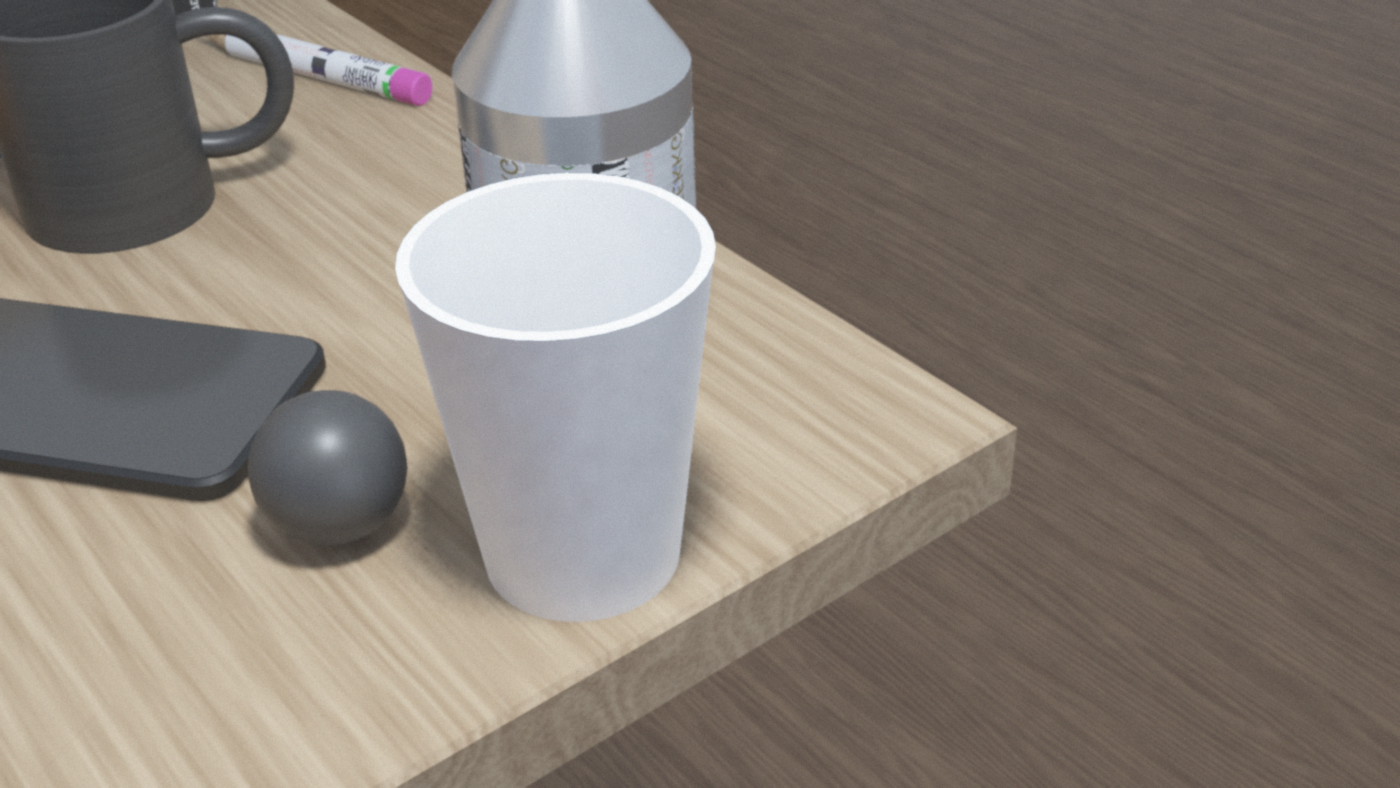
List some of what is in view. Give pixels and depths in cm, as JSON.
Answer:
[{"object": "cup", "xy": [566, 403], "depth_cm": 37.1}, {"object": "marker", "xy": [343, 69], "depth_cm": 67.8}]

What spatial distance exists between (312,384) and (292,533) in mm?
86

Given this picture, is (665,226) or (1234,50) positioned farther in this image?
(1234,50)

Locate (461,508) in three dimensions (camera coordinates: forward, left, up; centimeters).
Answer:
(46.2, 6.8, -3.3)

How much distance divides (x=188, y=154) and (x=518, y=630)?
261mm

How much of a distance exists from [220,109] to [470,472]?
337 millimetres

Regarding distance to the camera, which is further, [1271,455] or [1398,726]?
[1271,455]

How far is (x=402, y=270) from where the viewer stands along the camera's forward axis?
0.38 meters

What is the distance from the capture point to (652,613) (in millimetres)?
426

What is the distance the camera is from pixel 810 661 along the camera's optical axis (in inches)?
61.30

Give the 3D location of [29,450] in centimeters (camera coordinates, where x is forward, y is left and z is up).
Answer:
(47.6, 19.7, -1.7)

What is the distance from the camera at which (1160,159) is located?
7.704ft

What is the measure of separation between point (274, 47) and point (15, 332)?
0.456ft

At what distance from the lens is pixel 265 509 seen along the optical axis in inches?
17.03

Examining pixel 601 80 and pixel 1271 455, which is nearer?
pixel 601 80

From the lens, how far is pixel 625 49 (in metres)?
0.44

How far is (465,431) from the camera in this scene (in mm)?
389

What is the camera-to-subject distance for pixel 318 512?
1.398ft
